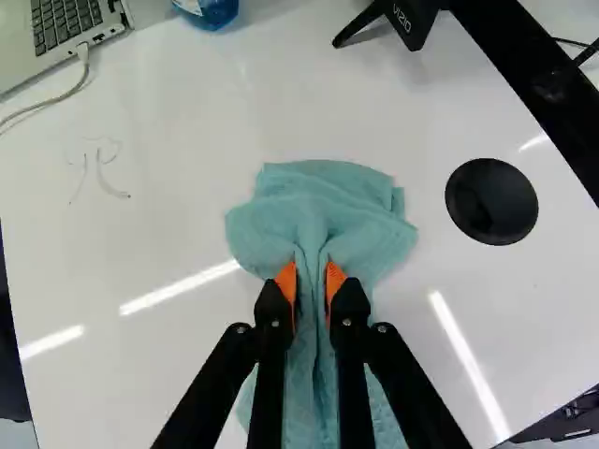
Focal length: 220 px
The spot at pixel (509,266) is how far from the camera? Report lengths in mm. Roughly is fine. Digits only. 208
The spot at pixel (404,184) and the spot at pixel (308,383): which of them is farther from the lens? spot at pixel (404,184)
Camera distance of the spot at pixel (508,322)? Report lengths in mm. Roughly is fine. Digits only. 198
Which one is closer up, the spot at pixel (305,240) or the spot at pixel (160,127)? spot at pixel (305,240)
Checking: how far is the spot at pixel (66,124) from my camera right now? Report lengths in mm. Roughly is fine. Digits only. 265
